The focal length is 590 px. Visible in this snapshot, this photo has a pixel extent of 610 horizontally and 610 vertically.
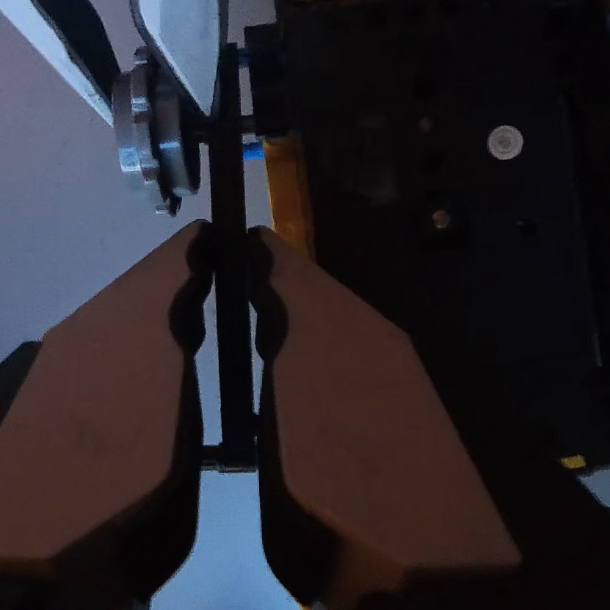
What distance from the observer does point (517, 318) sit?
135 millimetres

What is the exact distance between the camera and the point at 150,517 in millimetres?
68

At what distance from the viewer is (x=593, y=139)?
0.14m

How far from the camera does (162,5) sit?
110 mm

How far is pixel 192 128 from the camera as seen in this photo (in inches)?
5.18

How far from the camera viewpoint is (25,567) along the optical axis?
6.1 cm

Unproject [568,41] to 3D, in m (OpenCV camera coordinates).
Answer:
(0.055, -0.057, 0.134)

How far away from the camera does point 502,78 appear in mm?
131

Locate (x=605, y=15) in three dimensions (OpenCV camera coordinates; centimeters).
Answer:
(6.2, -6.2, 13.3)

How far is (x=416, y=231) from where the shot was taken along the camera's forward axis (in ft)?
0.44

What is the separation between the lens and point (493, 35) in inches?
5.17
